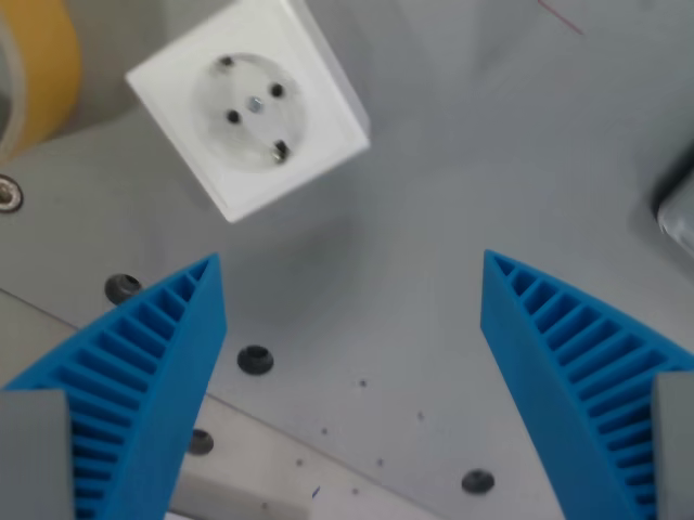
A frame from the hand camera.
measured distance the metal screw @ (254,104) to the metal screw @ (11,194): 13 centimetres
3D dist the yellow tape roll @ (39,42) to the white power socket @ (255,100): 8 centimetres
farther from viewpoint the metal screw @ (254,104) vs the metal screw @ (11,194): The metal screw @ (11,194)
